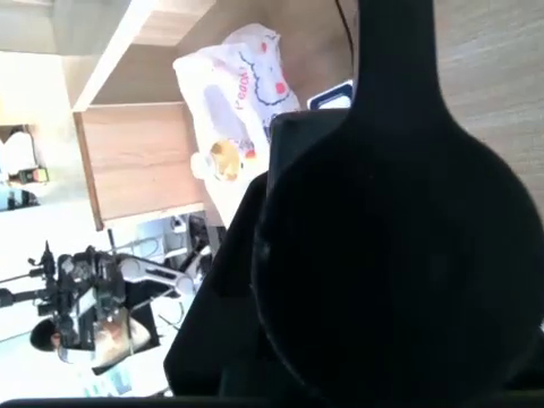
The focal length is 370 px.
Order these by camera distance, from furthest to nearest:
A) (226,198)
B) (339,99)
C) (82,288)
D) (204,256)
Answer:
1. (204,256)
2. (82,288)
3. (226,198)
4. (339,99)

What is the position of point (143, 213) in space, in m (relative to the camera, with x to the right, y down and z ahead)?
(-0.317, 0.024, 0.950)

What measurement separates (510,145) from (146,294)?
271.4cm

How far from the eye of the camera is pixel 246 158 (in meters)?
0.572

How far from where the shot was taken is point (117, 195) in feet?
3.001

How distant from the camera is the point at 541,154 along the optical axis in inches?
12.99

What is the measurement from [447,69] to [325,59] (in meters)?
0.204

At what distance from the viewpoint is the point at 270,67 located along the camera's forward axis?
1.869 ft

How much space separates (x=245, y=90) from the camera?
0.545 metres

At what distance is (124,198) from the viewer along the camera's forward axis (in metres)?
0.922

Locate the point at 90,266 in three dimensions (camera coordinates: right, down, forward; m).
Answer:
(-0.887, 0.308, 1.890)

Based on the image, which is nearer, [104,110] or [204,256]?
[104,110]

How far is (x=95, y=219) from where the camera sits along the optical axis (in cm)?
88.7

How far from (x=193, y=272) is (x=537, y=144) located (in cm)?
209.3

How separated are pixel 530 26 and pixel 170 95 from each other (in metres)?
0.790

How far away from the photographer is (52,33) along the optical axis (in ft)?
2.696

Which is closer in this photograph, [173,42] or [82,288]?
[173,42]

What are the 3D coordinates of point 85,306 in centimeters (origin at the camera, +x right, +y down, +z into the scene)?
(-81.5, 45.1, 169.4)

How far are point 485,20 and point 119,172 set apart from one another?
80.9cm

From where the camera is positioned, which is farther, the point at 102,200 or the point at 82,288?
the point at 82,288

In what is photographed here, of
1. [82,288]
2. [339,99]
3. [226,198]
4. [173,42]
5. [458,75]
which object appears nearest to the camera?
[458,75]

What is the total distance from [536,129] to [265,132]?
13.37 inches

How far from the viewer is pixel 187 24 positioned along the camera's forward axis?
2.576 feet
